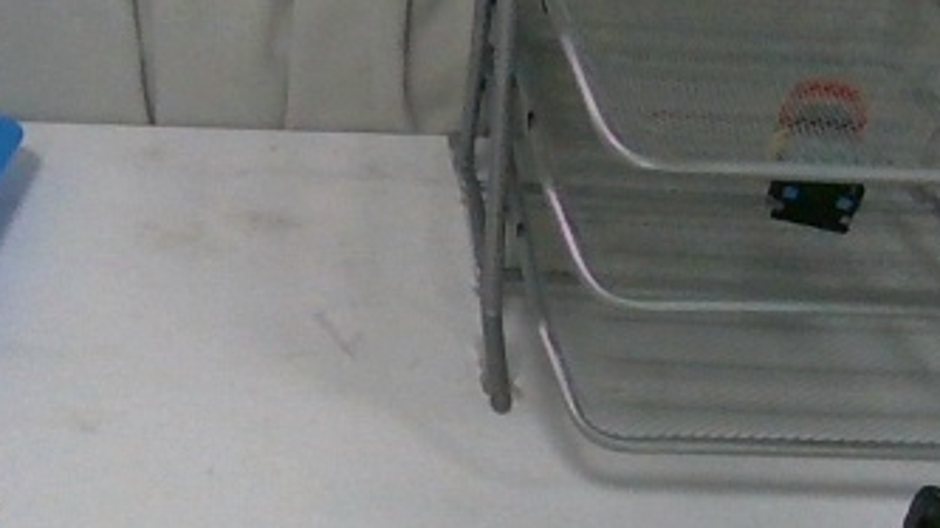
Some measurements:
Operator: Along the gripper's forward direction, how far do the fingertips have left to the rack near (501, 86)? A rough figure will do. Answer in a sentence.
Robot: The gripper's remaining advance to be level with the rack near (501, 86) is 0.41 m.
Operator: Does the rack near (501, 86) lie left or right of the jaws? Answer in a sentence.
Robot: In the photo, the rack near (501, 86) is found to the right of the gripper.
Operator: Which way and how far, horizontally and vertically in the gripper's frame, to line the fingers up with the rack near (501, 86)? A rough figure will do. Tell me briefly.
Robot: Go 0.07 m to the right and 0.13 m down.
